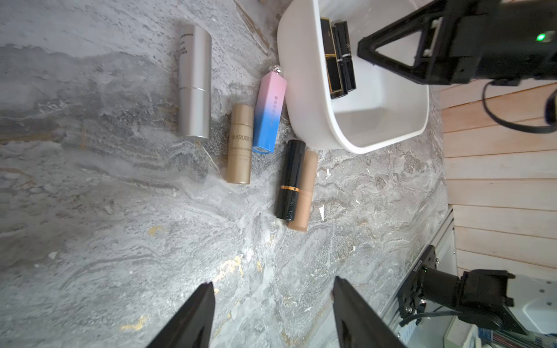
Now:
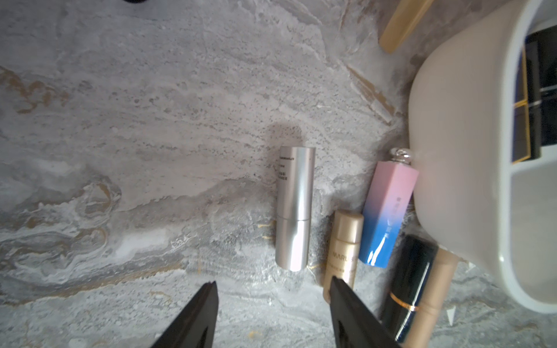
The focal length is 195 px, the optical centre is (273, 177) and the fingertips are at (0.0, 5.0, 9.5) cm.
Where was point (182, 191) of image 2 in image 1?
[60, 47]
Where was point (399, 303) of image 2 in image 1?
[285, 188]
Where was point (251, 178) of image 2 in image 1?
[150, 59]
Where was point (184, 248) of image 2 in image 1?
[60, 115]
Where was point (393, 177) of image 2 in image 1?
[271, 81]
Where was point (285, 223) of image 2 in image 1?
[186, 92]
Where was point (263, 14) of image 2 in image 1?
out of view
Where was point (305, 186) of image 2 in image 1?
[203, 61]
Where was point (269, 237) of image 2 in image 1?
[171, 123]
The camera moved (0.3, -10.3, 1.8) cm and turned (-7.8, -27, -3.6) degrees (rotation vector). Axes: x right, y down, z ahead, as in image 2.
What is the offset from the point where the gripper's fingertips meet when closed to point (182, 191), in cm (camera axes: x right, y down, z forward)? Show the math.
Same point in image 1: (60, 47)
Lens distortion: small
Corrected for the turn = (60, 47) rotated by (7.8, 27, 3.6) degrees = (197, 43)
Disparity in y = 43 - 191 = -148 px
Pixels from centre = 43 - 177 = -134 px
Depth = (focal length * move down - pixels from centre * move ahead) / disparity = (195 * (-10.3) - (-134) * 1.8) / (-148) = (-2008.5 - (-241.2)) / (-148) = -1767.3 / (-148) = 11.9 cm
Right of the camera = (x - centre x) * depth / focal length = (182 - 273) * 11.9 / 195 = -5.6 cm
Down from the camera = (y - centre y) * depth / focal length = (191 - 177) * 11.9 / 195 = 0.9 cm
Offset = (right, down, depth) - fingertips = (-5.6, 0.9, 11.9) - (0.0, 5.0, 9.5) = (-5.6, -4.1, 2.4) cm
Would the fingertips close on that exact spot? no
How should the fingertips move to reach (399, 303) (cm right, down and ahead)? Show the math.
Same point in image 1: (285, 188)
Lens distortion: small
Corrected for the turn = (285, 188) rotated by (7.8, 27, 3.6) degrees = (388, 165)
Disparity in y = 165 - 303 = -138 px
Pixels from centre = 165 - 177 = -12 px
Depth = (focal length * move down - pixels from centre * move ahead) / disparity = (195 * (-10.3) - (-12) * 1.8) / (-138) = (-2008.5 - (-21.6)) / (-138) = -1986.9 / (-138) = 14.4 cm
Right of the camera: about 9.3 cm
Down from the camera: about 8.7 cm
Offset = (right, down, depth) - fingertips = (9.3, 8.7, 14.4) - (0.0, 5.0, 9.5) = (9.3, 3.7, 4.9) cm
Would the fingertips close on that exact spot? no
